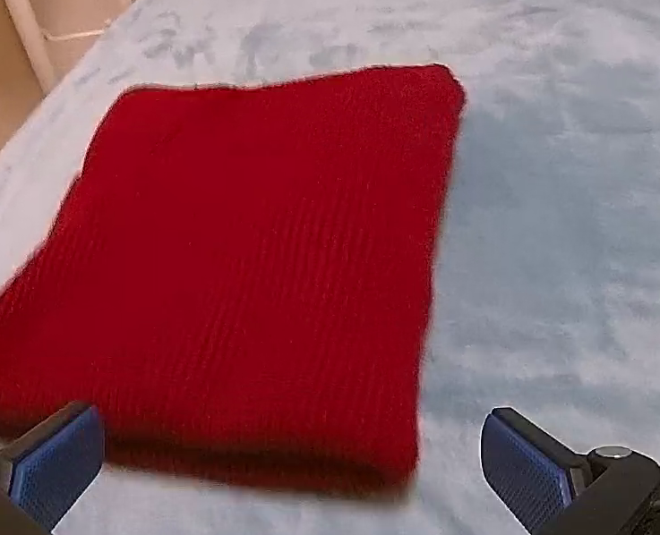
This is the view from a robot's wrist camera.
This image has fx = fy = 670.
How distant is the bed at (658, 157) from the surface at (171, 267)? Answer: 0.365 m
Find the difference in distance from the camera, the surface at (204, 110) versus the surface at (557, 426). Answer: 0.153 m
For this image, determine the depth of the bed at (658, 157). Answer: 0.468 m
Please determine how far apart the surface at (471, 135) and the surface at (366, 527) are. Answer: 0.322 m
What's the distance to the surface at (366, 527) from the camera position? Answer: 0.304 m
